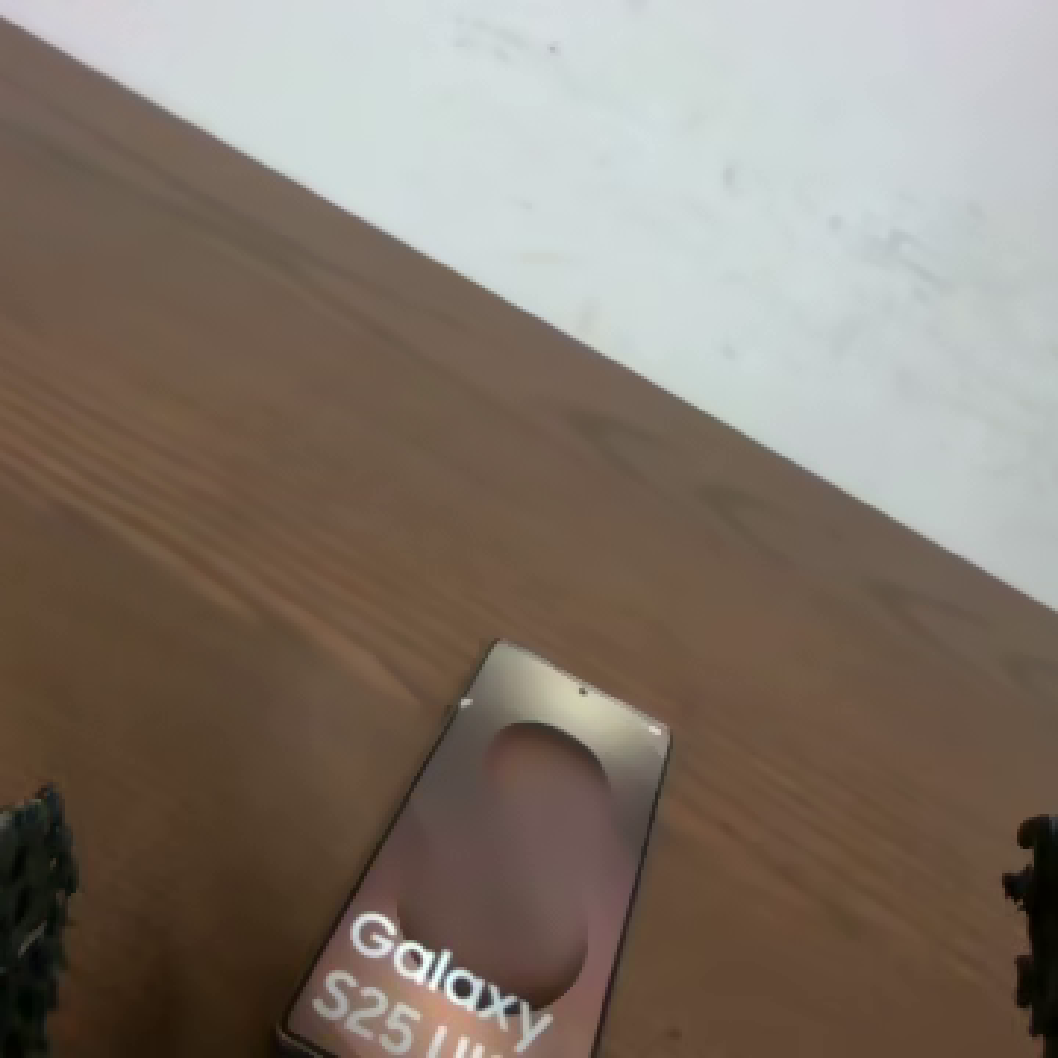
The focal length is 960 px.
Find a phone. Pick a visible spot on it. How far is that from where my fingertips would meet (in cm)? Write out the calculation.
Where the fingertips would meet: pixel (561, 868), depth ≈ 9.5 cm
Phone: pixel (462, 971), depth ≈ 24.8 cm
Forward = object depth − fingertip depth = 24.8 − 9.5 = 15.3 cm
Right of the fingertips ≈ -2.7 cm
Down from the fingertips ≈ 8.1 cm
Distance = √(forward² + right² + down²) = √(15.3² + (-2.7)² + 8.1²) = 17.5 cm
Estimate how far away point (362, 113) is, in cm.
56.6
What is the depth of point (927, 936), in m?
0.35
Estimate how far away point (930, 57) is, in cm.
50.1
